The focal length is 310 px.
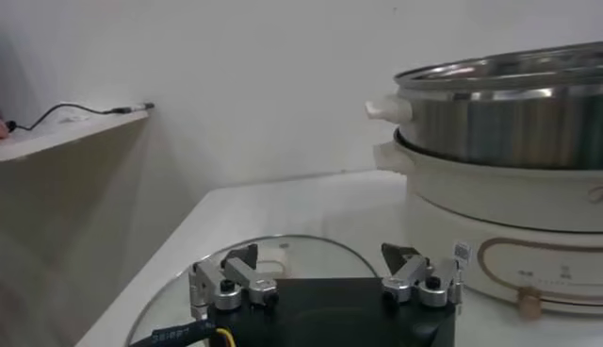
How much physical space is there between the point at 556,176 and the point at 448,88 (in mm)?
108

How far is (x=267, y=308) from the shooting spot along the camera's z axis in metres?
0.150

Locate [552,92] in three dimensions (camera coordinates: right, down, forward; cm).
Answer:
(17.7, -6.0, 21.9)

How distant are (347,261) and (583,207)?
248 mm

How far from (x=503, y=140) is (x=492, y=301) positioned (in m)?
0.172

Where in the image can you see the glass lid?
(316, 259)

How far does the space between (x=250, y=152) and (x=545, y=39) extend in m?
0.637

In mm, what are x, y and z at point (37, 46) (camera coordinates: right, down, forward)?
(-579, -281, 665)

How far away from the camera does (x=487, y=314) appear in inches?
11.85

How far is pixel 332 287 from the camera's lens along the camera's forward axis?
0.165m

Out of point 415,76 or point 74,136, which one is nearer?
point 415,76

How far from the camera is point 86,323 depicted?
93.1cm

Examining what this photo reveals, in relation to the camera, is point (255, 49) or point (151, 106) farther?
point (151, 106)

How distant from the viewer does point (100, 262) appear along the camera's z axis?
2.774 feet

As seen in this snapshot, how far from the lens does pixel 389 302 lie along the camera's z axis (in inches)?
5.91

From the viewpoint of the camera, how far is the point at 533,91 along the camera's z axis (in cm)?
22.4

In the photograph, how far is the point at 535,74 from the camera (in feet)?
0.723

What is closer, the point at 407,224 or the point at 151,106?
the point at 407,224
